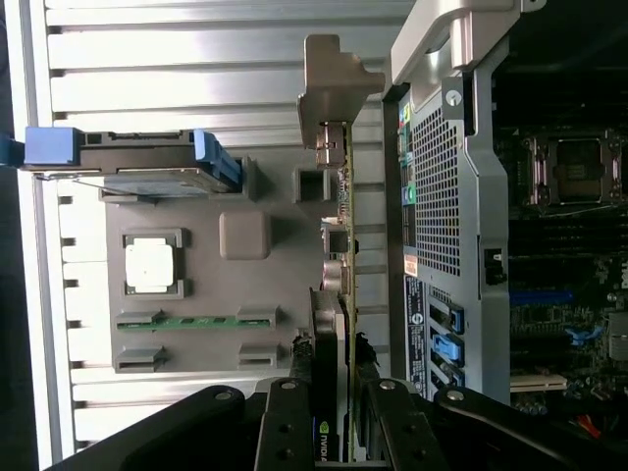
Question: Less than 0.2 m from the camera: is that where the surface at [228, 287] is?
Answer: no

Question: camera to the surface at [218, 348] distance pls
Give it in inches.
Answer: about 14.5 in

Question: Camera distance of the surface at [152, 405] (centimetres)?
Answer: about 37.7 cm

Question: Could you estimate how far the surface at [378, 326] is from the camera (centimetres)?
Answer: about 37.8 cm

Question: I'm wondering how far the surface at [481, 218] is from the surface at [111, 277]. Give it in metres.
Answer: about 0.325 m

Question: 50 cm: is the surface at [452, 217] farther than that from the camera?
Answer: no

